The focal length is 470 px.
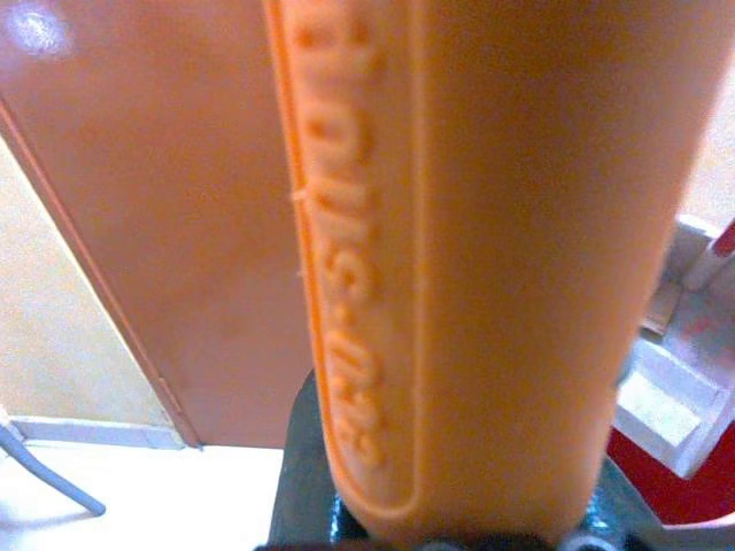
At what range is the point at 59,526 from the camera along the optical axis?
93.7 centimetres

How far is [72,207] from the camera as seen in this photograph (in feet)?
2.650

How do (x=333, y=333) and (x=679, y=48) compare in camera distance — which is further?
(x=333, y=333)

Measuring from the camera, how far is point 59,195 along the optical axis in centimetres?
80.2

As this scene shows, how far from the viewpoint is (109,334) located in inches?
38.45

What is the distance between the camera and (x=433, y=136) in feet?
0.145

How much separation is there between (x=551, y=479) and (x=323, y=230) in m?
0.043

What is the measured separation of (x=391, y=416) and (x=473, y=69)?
0.137 feet

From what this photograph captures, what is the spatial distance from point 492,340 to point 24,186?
98.8 cm

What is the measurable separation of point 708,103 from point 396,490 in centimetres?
5.7

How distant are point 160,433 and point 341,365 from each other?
1.203 metres

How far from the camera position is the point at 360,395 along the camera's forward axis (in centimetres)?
6.2

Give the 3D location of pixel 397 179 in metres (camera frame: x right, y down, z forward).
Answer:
(0.003, -0.010, 0.048)

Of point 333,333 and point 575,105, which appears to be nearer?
point 575,105

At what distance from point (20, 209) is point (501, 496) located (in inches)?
40.13

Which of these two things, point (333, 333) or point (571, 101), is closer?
point (571, 101)

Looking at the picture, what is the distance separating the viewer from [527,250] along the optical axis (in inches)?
1.89

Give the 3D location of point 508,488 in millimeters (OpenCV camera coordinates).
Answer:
(18, 28, 61)

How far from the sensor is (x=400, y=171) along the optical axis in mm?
47

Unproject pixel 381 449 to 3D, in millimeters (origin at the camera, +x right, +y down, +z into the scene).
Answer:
(1, 23, 63)

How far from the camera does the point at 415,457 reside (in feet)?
0.201
